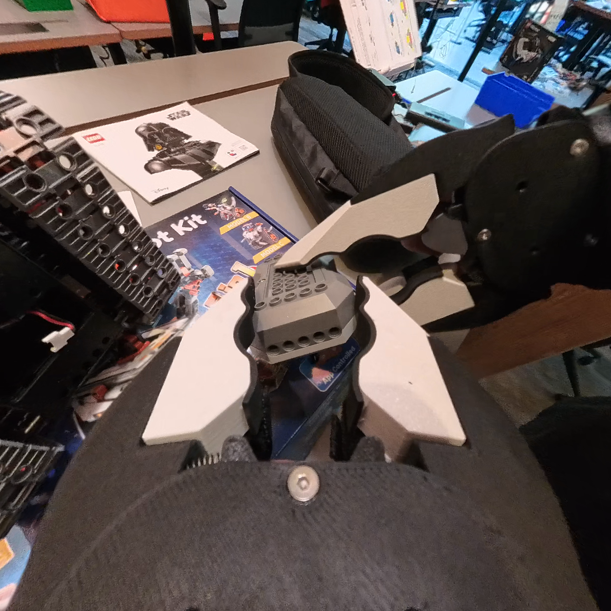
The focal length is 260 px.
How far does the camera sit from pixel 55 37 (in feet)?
3.571

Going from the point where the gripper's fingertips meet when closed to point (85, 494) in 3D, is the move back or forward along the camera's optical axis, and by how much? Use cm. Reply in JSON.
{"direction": "back", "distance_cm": 10.1}

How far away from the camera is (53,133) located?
107 millimetres

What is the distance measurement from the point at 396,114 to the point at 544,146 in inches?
23.41

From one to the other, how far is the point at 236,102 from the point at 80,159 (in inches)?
19.48

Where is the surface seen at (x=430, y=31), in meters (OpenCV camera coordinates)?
(1.618, -3.552, 3.329)

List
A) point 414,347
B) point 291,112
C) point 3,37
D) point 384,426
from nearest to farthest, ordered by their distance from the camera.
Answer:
point 384,426 < point 414,347 < point 291,112 < point 3,37

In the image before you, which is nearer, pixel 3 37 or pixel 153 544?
pixel 153 544

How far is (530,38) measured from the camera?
6.396 feet

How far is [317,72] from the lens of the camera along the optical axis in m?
0.515

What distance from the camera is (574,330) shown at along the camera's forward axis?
1.936ft

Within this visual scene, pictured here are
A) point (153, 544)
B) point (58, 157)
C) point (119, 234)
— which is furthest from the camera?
point (119, 234)

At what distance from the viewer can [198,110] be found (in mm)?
447

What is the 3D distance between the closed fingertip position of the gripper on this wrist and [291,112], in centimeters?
33.7

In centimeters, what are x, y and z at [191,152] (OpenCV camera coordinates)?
(-17.3, -23.3, 38.9)

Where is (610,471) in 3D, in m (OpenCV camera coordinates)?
(0.185, 0.101, 0.156)

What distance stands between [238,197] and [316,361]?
0.197 meters

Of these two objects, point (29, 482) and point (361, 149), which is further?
point (361, 149)

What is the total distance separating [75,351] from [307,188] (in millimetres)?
292

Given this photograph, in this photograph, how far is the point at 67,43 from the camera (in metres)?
1.117

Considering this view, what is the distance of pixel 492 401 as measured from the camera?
0.068 m

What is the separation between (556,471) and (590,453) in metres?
0.024

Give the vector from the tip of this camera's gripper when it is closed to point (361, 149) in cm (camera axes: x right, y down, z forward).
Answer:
(6.7, -17.0, 15.2)

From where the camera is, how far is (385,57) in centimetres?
79.7

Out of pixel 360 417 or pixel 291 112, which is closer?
pixel 360 417

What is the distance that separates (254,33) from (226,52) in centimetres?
130.7

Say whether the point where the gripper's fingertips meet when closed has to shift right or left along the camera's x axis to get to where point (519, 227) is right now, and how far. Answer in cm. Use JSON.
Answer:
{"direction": "right", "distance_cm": 9.8}
